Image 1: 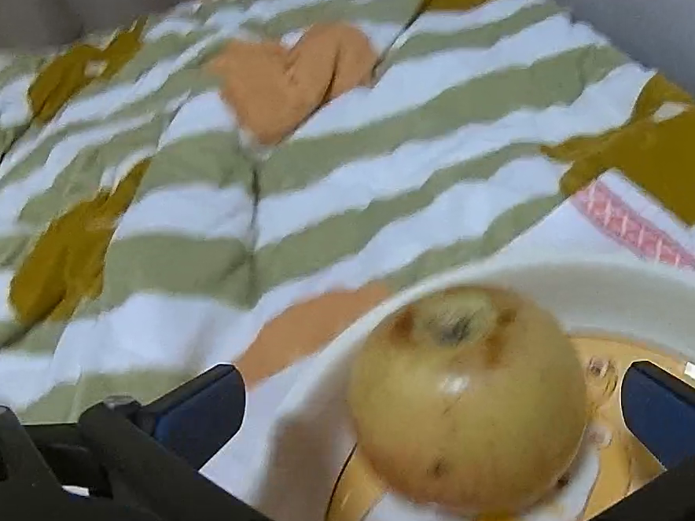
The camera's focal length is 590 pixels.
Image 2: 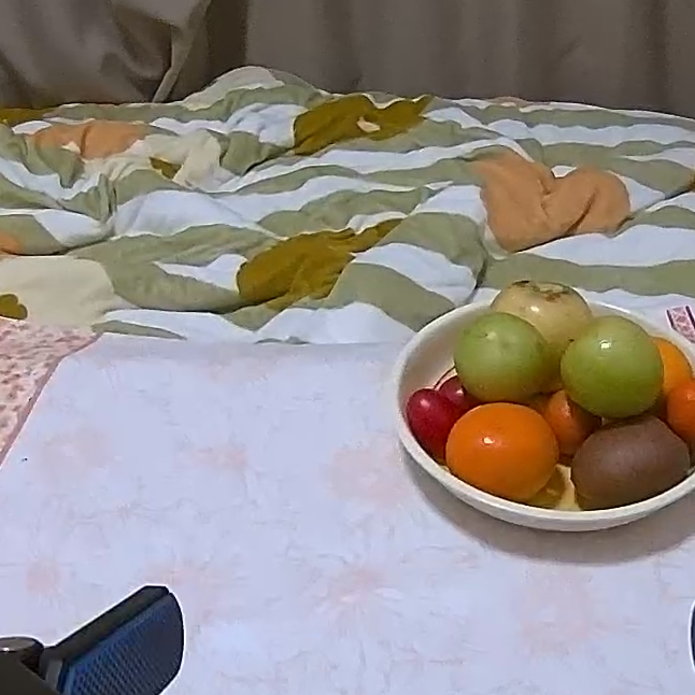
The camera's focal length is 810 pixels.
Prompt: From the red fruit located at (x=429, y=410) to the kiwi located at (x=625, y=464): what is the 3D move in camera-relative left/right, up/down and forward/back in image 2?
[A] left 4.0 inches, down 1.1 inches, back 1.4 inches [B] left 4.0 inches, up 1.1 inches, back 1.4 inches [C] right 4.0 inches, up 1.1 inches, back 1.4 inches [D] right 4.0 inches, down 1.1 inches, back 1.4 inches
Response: [D] right 4.0 inches, down 1.1 inches, back 1.4 inches

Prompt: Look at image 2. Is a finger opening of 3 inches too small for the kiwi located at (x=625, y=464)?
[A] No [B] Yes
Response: [A] No

